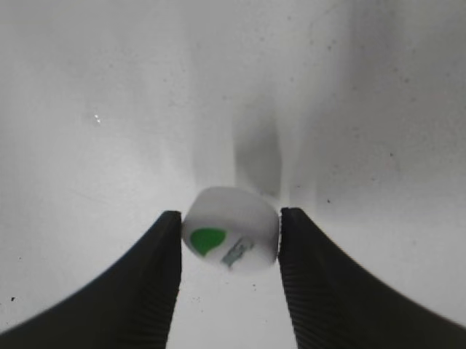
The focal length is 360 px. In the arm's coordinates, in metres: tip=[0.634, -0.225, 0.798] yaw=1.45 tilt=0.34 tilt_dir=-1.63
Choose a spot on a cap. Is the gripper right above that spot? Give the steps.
Cap: at (231, 236)
Where the gripper would land: (231, 236)
Error right in the image ~ 0.004 m
Error up in the image ~ 0.009 m
Image right, in the arm's axes = (cos(yaw), sin(yaw)) = (cos(1.45), sin(1.45)) = (0.121, 0.993)
Image up, in the arm's axes = (-sin(yaw), cos(yaw)) = (-0.993, 0.121)
Move = error right * image right + error up * image up = 0.004 * (0.121, 0.993) + 0.009 * (-0.993, 0.121) = (-0.008, 0.005) m
New position = tip + move = (0.634, -0.225) + (-0.008, 0.005) = (0.626, -0.220) m
Distance to move = sqrt((-0.008)**2 + 0.005**2) = 0.009 m
Lined up (within 0.02 m)? 0.009 < 0.02, so yes
